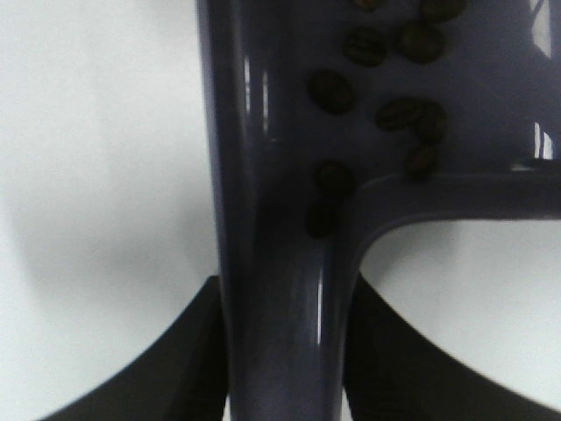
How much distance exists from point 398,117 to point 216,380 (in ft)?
0.25

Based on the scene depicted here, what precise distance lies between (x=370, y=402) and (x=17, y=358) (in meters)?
0.11

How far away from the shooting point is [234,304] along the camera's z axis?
12.0 centimetres

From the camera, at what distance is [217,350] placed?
0.326 feet

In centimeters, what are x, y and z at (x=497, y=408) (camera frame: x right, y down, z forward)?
(3.1, 3.1, 6.1)

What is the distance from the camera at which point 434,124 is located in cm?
11.1

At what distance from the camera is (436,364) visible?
76 mm

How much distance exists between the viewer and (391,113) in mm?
111

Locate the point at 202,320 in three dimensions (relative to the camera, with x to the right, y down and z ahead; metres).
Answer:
(-0.016, 0.027, 0.092)

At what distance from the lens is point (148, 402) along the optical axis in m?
0.06

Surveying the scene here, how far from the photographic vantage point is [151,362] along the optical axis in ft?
0.25

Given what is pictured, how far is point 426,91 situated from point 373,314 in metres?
0.06

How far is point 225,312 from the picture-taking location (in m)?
0.11

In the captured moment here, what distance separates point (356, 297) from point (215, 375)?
0.120 ft

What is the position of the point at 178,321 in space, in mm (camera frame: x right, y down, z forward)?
(-21, 28, 92)

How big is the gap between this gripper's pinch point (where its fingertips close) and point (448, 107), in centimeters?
6.9

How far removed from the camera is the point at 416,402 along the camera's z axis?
0.211 feet

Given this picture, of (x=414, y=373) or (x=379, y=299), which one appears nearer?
(x=414, y=373)

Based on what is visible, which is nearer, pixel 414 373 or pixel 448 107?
pixel 414 373

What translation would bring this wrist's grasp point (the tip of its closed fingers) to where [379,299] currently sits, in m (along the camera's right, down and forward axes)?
(0.023, -0.007, -0.020)

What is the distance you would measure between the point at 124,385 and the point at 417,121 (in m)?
0.09
